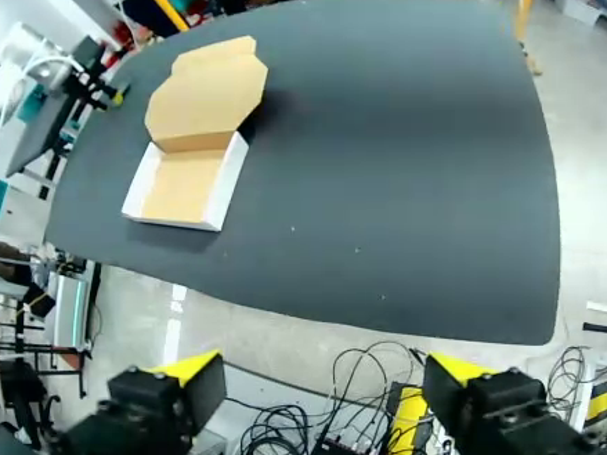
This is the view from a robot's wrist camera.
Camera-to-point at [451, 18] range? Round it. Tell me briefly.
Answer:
Roughly 42 centimeters.
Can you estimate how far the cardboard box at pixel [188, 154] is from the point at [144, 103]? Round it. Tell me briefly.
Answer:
Straight line: 31 centimeters.
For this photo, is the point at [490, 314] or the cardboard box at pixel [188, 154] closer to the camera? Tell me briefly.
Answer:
That would be the point at [490, 314].
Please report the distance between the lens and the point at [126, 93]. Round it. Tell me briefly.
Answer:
About 67 centimeters.
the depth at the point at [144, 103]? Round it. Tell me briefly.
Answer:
Its depth is about 61 centimeters.
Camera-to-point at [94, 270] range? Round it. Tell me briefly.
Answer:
That's 155 centimeters.
